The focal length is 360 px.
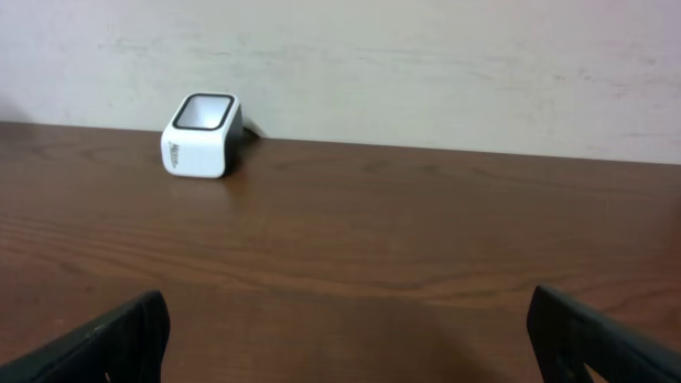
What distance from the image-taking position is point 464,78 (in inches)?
20.88

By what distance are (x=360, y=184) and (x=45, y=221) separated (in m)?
0.367

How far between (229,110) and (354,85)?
0.191m

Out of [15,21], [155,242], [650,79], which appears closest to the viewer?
[155,242]

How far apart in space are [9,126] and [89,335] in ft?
2.559

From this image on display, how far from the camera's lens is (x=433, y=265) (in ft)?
1.148

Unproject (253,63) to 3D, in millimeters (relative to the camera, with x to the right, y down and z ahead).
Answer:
(-133, -197, 549)

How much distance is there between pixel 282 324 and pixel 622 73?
57.3cm

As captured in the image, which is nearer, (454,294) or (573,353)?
(573,353)

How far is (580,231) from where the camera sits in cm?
40.5

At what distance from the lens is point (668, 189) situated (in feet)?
1.625

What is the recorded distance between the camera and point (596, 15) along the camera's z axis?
0.475m

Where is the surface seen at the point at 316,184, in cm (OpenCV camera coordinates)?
(-3.2, -1.0, 48.1)

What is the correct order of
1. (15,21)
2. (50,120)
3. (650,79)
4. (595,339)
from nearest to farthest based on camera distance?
(595,339)
(650,79)
(15,21)
(50,120)

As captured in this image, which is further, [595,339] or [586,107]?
[586,107]

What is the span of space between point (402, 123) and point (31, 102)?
25.25 inches

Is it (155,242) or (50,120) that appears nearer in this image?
(155,242)

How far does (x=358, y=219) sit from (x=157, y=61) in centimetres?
41.9

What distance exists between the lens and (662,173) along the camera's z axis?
540 millimetres

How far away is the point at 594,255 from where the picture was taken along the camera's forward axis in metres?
0.369

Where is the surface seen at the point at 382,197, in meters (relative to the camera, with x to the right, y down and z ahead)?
(0.054, 0.008, 0.455)

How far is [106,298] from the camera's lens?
302mm

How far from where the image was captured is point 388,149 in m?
0.585
